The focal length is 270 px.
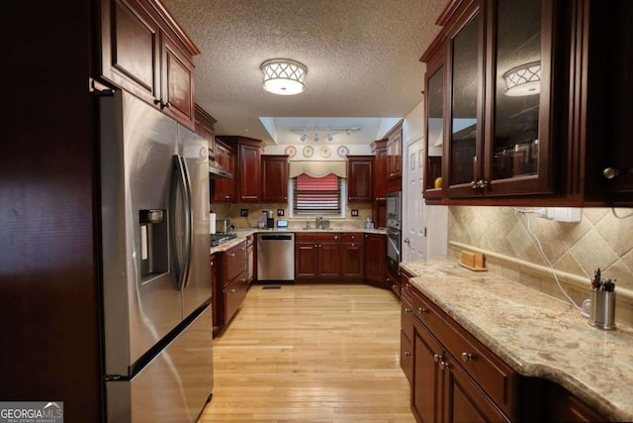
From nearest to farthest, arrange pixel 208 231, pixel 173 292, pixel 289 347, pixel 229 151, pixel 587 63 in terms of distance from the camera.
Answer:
1. pixel 587 63
2. pixel 173 292
3. pixel 208 231
4. pixel 289 347
5. pixel 229 151

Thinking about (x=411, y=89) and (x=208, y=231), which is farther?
(x=411, y=89)

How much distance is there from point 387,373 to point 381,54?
2428 millimetres

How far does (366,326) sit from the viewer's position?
9.70 feet

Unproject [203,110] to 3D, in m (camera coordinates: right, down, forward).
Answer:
(-1.32, -1.17, 3.14)

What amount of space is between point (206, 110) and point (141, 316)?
8.64 ft

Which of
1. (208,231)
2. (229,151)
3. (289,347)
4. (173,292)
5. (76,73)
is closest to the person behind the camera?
(76,73)

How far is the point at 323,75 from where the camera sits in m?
2.29

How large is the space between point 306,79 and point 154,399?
2394 mm

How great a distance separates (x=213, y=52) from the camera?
1.94 meters

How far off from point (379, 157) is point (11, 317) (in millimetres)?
4308

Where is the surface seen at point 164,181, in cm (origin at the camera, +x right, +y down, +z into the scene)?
(-73, -14, 130)

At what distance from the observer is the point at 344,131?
16.1 feet

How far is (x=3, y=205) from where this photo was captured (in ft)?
3.47

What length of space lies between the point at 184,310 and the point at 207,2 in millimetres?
1690

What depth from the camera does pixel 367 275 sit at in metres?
4.39

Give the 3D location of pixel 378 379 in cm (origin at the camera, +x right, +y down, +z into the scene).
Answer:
(47, 128, 206)

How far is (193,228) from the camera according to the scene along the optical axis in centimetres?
157

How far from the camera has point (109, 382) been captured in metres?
1.09

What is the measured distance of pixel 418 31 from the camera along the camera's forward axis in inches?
67.4

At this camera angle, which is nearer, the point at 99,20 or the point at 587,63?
the point at 587,63

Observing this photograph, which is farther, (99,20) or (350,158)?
(350,158)

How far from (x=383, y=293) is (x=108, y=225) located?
3.68 meters
